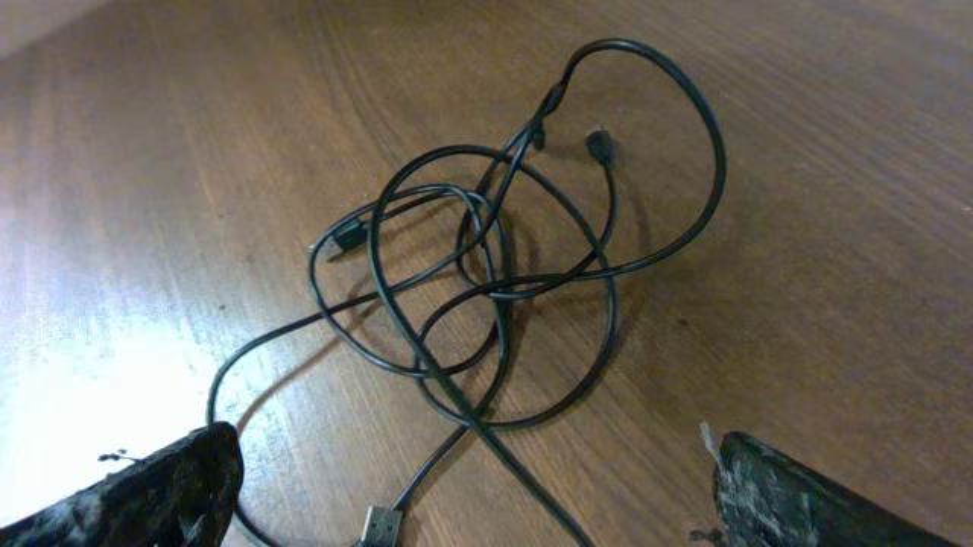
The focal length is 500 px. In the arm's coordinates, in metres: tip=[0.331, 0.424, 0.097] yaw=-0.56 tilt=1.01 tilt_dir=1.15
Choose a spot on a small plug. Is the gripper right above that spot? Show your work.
Small plug: pixel (599, 139)
Where the gripper would land: (542, 515)
Gap right in the picture ≈ 0.042 m
Gap up in the picture ≈ 0.181 m
Picture right, in the arm's axes = (cos(yaw), sin(yaw)) = (cos(-0.56), sin(-0.56)) = (0.847, -0.531)
Picture up, in the arm's axes = (-sin(yaw), cos(yaw)) = (0.531, 0.847)
Move = gap right × picture right + gap up × picture up = 0.042 × (0.847, -0.531) + 0.181 × (0.531, 0.847) = (0.132, 0.131) m
Goal = tip + move = (0.331, 0.424) + (0.132, 0.131) = (0.463, 0.555) m
Length of the move = √(0.132² + 0.131²) = 0.186 m
Lined up (within 0.02 m)? 0.186 ≥ 0.02, so no
